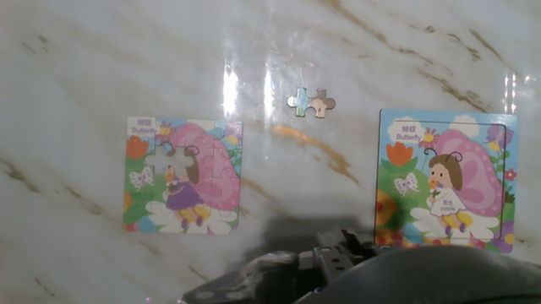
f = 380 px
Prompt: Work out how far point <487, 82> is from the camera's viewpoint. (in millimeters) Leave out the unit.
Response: 412

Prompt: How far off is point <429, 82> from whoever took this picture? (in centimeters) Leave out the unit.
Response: 41.1

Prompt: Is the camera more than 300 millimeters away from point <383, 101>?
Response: yes

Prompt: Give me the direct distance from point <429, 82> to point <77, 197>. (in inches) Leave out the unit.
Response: 15.5

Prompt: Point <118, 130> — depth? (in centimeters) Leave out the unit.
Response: 40.5

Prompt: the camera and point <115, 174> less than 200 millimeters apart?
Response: no

